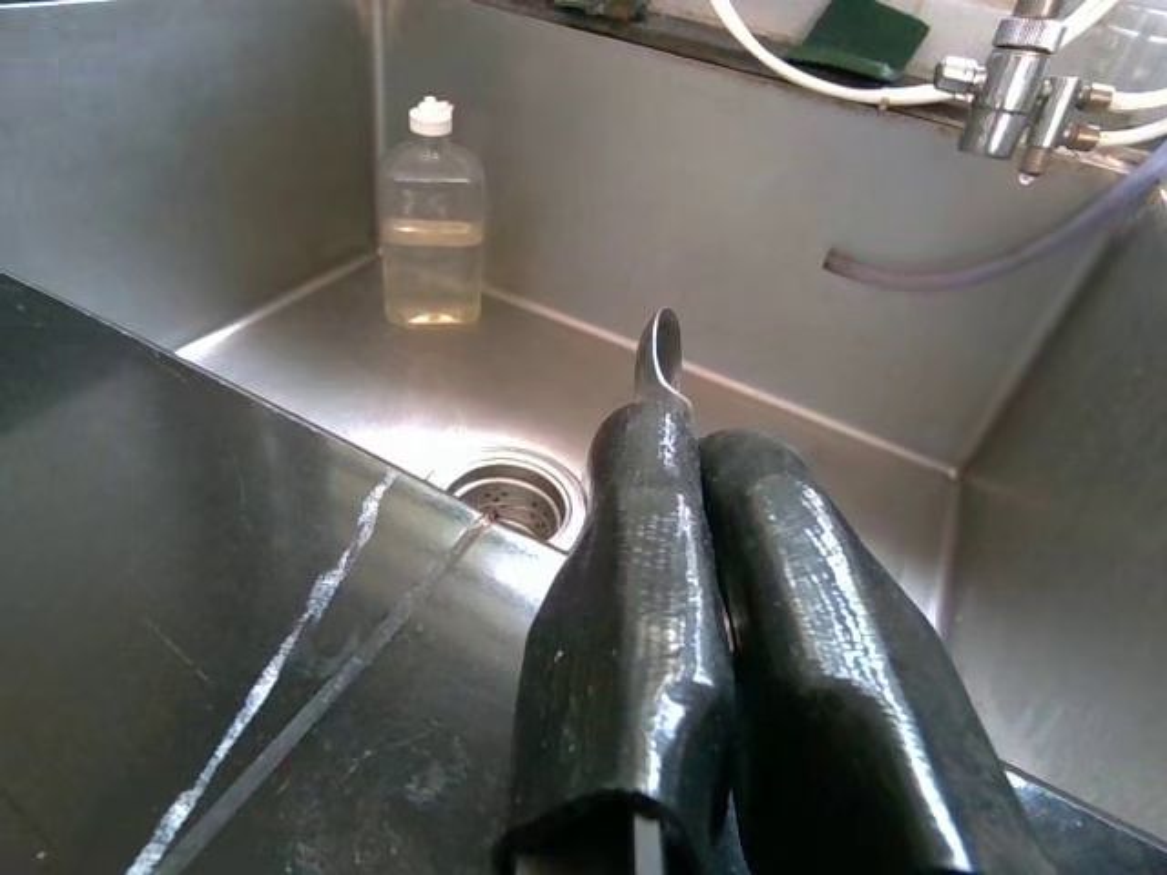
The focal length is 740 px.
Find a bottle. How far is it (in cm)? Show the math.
Pixel: (431, 183)
Endpoints: (431, 97), (431, 325)
Apparent span = 325 − 97 = 228 px
Physical span ≈ 16.3 cm
Depth = focal length × physical span / apparent span = 740 × 16.3 / 228 = 52.9 cm
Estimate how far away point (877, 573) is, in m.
0.07
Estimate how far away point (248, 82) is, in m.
0.47
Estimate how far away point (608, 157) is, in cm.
51.0
